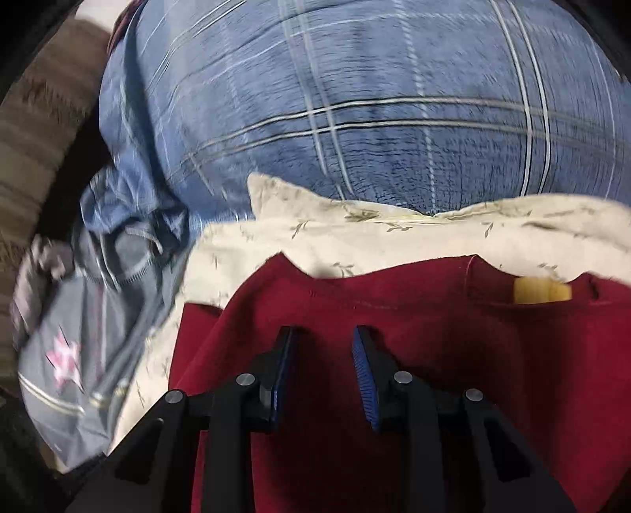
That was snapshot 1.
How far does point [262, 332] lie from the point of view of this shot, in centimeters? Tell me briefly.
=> Around 12.6 centimetres.
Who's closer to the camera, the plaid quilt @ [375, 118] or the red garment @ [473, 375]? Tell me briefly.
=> Pretty sure it's the red garment.
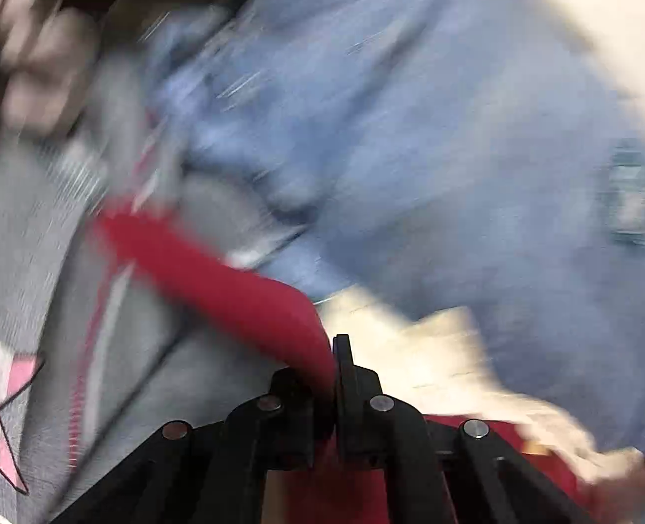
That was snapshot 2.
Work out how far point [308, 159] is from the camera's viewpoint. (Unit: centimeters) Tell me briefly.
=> 23.6 centimetres, roughly.
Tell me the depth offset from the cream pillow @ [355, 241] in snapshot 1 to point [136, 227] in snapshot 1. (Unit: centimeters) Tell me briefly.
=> About 12.3 centimetres further away.
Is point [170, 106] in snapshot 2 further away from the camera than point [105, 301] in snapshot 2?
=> yes
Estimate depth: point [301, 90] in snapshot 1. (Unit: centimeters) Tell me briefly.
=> Maybe 15.0 centimetres.
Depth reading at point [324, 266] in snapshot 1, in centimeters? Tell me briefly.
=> Somewhere near 16.3 centimetres.
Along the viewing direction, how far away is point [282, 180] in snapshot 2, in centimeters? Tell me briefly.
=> Approximately 23.6 centimetres.
